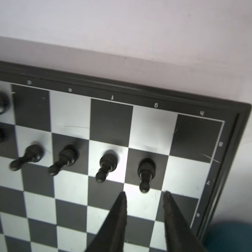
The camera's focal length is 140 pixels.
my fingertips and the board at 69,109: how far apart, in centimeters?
8.9 centimeters away.
